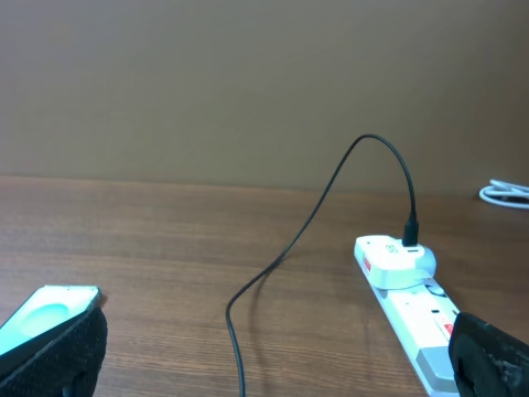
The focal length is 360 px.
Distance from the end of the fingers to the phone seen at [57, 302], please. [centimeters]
34.8

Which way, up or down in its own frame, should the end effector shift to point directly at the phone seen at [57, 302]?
down

